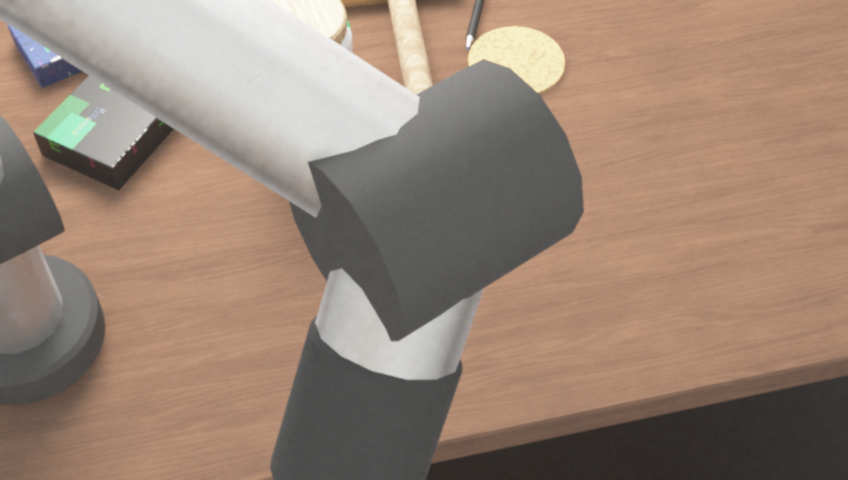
**Estimate the camera's range to the box at (100, 134). In m, please.**
0.962

**What is the depth value of the coaster at (522, 55) in m?**
1.057

**Estimate the extra distance from the camera to the spot at pixel (408, 6) compared with the spot at pixel (191, 343). In m, please.**
0.185

**Give me the depth of the spot at pixel (428, 170). In m, please.**
0.461

**Which one's further back, the spot at pixel (653, 39) or the spot at pixel (268, 423)?**
spot at pixel (653, 39)

**what depth is the spot at pixel (20, 47) at
In m, please.**
1.038

